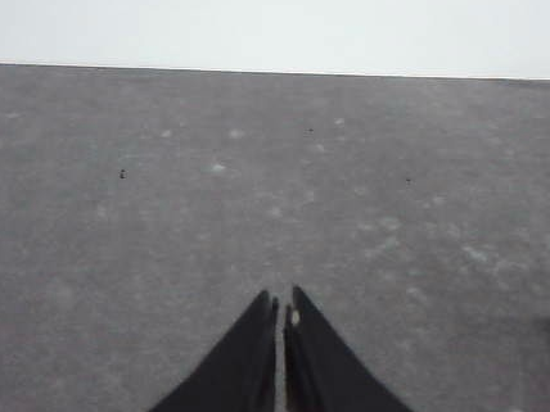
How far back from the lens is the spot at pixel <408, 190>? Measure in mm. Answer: 477 mm
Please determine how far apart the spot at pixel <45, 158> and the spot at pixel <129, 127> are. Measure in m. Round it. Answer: 0.09 m
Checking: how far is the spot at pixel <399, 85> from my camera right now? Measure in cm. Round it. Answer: 71 cm
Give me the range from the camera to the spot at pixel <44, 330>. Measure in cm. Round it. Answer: 31 cm
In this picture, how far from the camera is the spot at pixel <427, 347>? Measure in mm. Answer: 321 mm
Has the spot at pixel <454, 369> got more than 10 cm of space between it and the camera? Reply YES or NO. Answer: YES
